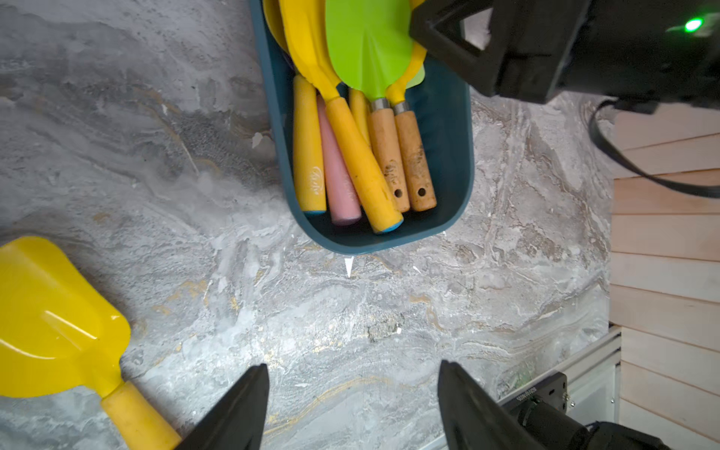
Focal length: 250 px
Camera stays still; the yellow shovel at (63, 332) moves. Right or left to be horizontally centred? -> right
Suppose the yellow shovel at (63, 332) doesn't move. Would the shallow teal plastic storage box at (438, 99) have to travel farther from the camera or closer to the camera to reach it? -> closer
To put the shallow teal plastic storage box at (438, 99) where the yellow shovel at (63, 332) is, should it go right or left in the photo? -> left
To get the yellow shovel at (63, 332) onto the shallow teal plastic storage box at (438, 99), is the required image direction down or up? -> up
